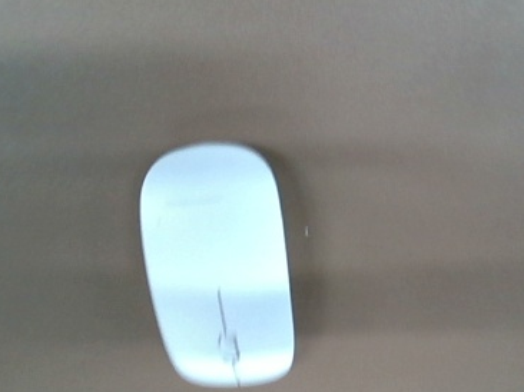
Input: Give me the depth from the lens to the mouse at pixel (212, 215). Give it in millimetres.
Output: Approximately 225 mm
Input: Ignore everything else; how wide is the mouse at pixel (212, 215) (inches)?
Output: Approximately 2 in
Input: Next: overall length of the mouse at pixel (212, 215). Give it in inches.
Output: Approximately 4 in
